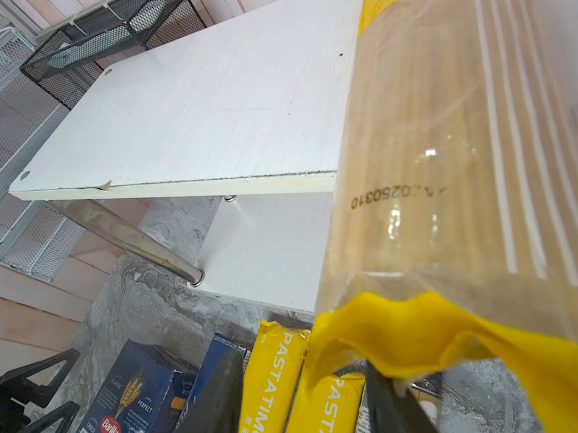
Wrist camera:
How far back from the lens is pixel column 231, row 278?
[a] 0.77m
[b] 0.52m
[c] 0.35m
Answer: [b]
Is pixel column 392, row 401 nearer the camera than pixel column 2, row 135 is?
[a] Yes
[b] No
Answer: [a]
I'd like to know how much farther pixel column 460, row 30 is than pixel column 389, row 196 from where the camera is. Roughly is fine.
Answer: 0.02m.
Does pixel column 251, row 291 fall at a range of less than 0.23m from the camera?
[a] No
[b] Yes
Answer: [a]
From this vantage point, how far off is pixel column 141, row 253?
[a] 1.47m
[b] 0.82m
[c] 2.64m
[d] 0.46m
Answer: [d]
